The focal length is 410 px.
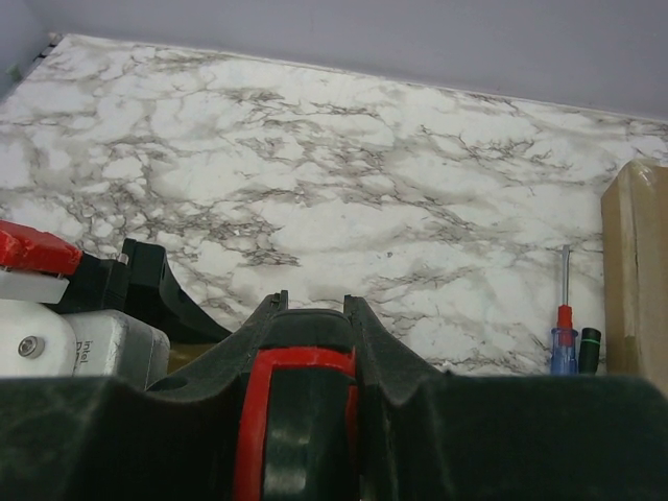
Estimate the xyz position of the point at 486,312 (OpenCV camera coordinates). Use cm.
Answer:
(15.8, 6.3, 43.2)

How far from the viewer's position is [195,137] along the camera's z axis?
576mm

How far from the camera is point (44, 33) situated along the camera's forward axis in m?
0.73

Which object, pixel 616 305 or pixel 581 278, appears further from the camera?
pixel 581 278

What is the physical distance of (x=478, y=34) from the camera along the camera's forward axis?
527mm

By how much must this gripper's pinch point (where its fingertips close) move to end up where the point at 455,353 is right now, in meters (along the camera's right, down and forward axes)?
(0.126, 0.082, 0.265)

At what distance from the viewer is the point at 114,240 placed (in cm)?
50.1

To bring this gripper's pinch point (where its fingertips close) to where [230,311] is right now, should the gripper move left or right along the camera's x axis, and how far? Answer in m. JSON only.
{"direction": "left", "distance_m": 0.112}

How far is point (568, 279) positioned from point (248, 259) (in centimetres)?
35.5

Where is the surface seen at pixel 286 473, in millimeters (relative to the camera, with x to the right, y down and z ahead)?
(-9, 39, 72)

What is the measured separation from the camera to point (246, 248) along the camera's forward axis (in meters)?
0.48

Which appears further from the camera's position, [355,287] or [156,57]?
[156,57]

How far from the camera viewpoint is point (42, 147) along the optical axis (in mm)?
585

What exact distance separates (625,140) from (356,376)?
60.6cm

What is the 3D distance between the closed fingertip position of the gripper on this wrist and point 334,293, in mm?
304

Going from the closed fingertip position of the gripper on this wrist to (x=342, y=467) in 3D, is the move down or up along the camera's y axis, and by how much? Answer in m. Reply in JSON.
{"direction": "down", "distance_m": 0.022}

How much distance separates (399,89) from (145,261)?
52.1 cm

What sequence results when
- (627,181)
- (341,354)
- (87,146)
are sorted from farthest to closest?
1. (87,146)
2. (627,181)
3. (341,354)

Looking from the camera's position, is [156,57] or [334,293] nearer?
[334,293]

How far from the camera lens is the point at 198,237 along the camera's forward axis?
0.50 meters

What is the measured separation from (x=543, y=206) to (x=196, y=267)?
420mm

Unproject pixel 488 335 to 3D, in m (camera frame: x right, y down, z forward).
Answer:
(0.156, 0.085, 0.420)

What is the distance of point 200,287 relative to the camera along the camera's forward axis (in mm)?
465

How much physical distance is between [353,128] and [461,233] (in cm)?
21.3

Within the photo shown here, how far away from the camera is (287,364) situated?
0.290 ft

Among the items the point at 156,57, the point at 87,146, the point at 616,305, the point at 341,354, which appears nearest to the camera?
the point at 341,354

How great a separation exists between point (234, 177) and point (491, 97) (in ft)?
1.24
